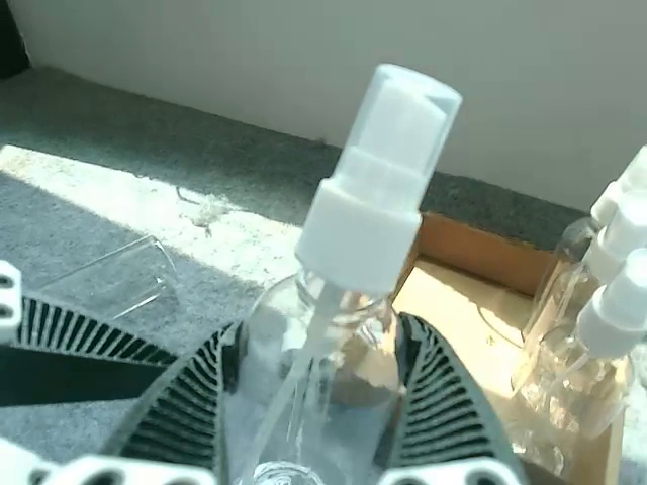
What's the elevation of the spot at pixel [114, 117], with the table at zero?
about 0.0 centimetres
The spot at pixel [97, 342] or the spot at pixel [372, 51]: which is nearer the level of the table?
the spot at pixel [372, 51]
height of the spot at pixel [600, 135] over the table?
about 7.4 centimetres
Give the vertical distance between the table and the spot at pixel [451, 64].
about 11.0 centimetres
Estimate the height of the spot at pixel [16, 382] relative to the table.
about 15.3 centimetres
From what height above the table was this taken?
about 26.0 centimetres
